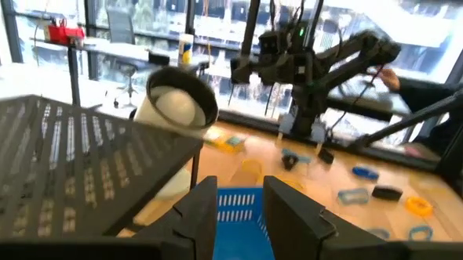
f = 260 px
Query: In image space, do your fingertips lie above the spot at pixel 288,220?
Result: yes
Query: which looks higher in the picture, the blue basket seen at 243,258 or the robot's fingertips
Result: the robot's fingertips
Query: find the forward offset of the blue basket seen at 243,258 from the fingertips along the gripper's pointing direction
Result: 15.3 cm
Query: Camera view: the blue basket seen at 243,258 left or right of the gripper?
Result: right
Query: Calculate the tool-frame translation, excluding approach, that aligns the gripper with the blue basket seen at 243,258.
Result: right: 2.4 cm / down: 18.9 cm
